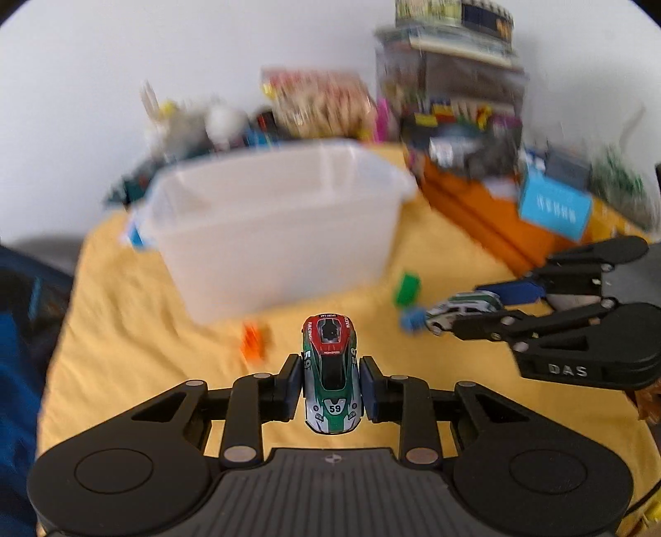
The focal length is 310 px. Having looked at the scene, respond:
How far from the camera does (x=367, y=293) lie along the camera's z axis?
0.37m

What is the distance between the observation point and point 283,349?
309 millimetres

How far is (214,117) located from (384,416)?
0.66 m

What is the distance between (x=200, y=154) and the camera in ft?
1.86

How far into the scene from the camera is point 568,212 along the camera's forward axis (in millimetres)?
296

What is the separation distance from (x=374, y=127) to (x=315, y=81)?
17.8 cm

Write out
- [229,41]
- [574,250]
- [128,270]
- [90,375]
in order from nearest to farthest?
[574,250] < [90,375] < [128,270] < [229,41]

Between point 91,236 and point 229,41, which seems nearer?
point 91,236

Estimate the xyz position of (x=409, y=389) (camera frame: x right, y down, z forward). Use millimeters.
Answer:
(26, 31, 95)

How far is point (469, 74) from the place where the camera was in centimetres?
47.7

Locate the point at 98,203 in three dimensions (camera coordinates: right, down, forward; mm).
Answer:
(-639, -252, 645)

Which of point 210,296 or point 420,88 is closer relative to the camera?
point 210,296

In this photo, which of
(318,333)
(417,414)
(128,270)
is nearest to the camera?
(417,414)

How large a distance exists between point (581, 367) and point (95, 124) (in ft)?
3.05

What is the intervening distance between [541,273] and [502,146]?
38.2 centimetres

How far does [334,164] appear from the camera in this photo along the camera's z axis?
1.357 ft

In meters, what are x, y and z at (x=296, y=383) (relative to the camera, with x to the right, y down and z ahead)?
(-0.013, 0.036, 0.120)

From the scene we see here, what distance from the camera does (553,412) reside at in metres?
0.23

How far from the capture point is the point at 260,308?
0.34 metres

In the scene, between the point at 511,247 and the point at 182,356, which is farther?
the point at 511,247

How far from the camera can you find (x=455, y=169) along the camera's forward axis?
450 millimetres

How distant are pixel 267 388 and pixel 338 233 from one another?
224mm

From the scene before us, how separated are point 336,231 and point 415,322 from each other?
12.8 cm
